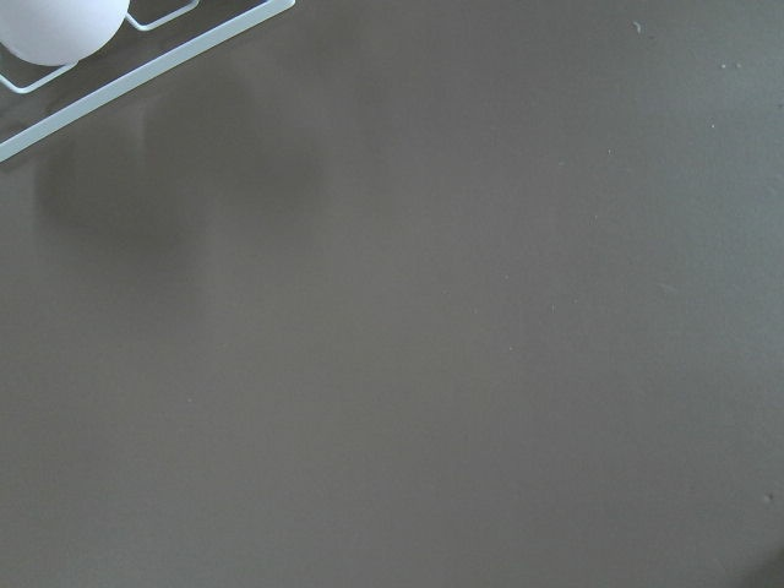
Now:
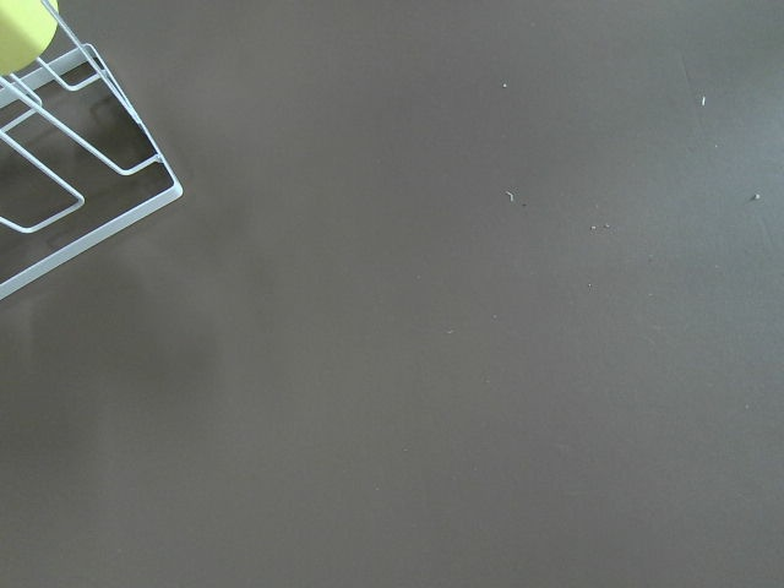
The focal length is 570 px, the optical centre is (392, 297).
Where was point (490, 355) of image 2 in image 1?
[600, 190]
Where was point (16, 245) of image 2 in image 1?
[132, 44]
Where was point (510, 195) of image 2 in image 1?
[636, 26]
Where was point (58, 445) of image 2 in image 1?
[169, 242]
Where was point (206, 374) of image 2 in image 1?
[313, 186]
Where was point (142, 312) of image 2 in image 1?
[252, 121]
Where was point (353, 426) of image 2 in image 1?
[455, 248]
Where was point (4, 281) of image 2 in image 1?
[117, 80]
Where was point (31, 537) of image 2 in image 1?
[143, 324]
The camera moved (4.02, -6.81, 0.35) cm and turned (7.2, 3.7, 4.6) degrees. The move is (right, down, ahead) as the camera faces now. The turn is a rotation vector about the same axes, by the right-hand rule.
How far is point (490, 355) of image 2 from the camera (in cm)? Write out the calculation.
Same point in image 1: (600, 190)
Lens distortion: small
With the camera's turn undone = (600, 190) rotated by (-7.2, -3.7, -4.6) degrees = (550, 250)
Shift in y = 250 − 355 = -105 px
Pixels from centre = 250 − 297 = -47 px
Depth = (focal length × move down − pixels from centre × move ahead) / shift = (570 × (-6.81) − (-47) × 0.35) / (-105) = (-3881.7 − (-16.45)) / (-105) = -3865.25 / (-105) = 36.8 cm
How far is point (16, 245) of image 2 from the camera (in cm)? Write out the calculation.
Same point in image 1: (132, 44)
Lens distortion: small
With the camera's turn undone = (132, 44) rotated by (-7.2, -3.7, -4.6) degrees = (82, 141)
Shift in y = 141 − 245 = -104 px
Pixels from centre = 141 − 297 = -156 px
Depth = (focal length × move down − pixels from centre × move ahead) / shift = (570 × (-6.81) − (-156) × 0.35) / (-104) = (-3881.7 − (-54.6)) / (-104) = -3827.1 / (-104) = 36.8 cm
